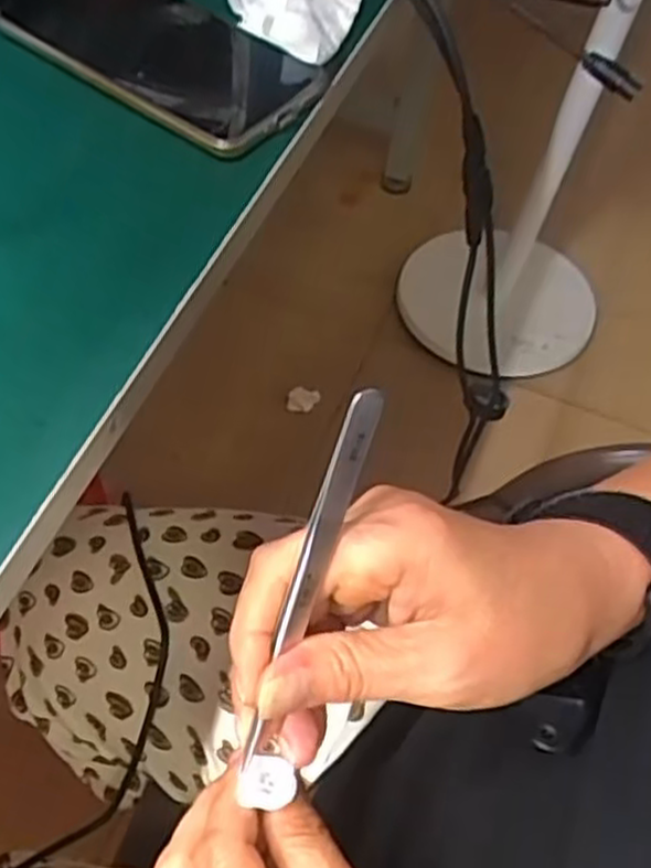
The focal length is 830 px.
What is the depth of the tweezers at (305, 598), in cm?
25.1
